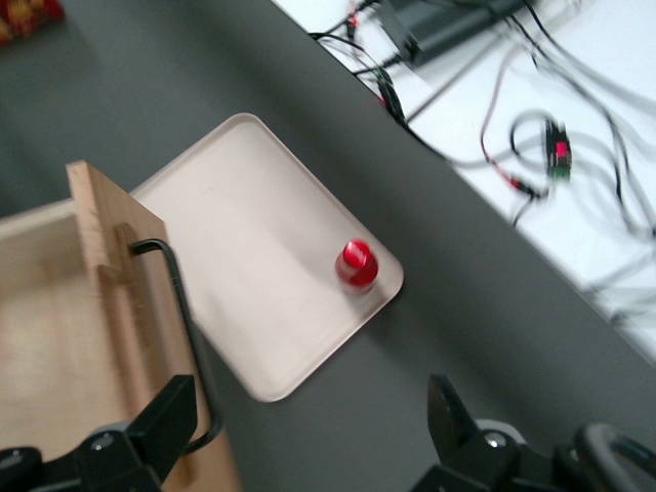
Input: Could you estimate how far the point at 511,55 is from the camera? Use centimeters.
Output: 65.4 cm
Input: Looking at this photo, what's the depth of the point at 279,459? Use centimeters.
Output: 52.9 cm
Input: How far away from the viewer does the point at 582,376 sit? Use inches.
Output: 21.1 in
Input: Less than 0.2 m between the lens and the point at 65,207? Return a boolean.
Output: False
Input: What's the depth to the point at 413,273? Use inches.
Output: 22.8 in
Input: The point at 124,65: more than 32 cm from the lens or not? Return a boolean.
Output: True
